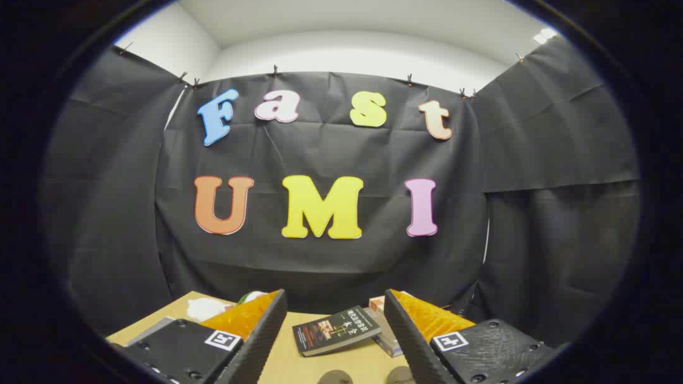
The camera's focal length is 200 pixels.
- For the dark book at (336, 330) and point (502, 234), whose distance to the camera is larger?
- point (502, 234)
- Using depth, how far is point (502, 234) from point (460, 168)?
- 18.5 inches
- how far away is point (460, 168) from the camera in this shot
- 37.0 inches
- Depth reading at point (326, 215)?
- 34.2 inches
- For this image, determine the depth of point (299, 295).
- 31.0 inches
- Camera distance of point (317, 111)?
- 37.4 inches
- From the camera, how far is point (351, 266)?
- 32.7 inches
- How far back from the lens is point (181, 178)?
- 32.6 inches
